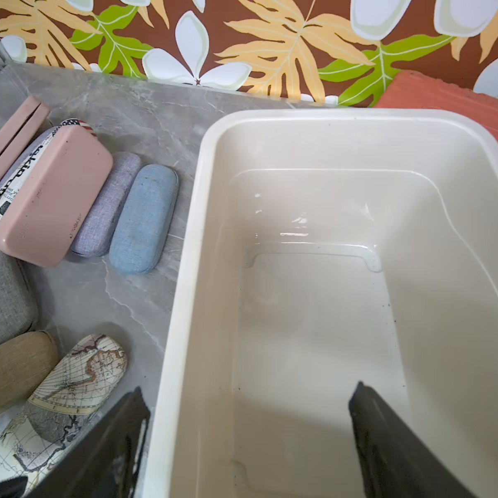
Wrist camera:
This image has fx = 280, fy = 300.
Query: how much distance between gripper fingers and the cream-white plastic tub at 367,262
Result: 30.9cm
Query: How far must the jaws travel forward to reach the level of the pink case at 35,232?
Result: 22.9cm
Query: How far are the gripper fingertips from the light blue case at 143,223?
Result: 31.4cm
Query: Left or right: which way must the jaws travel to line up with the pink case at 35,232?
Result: left
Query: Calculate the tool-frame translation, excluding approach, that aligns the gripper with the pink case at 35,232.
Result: 23.6cm left; 4.0cm down
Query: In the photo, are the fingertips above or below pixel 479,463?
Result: above
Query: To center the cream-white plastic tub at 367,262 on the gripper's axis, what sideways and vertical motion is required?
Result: 16.0cm right; 8.6cm down
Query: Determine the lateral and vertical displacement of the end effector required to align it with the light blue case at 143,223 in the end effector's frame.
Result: 13.0cm left; 5.0cm down
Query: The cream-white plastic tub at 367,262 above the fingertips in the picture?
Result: yes
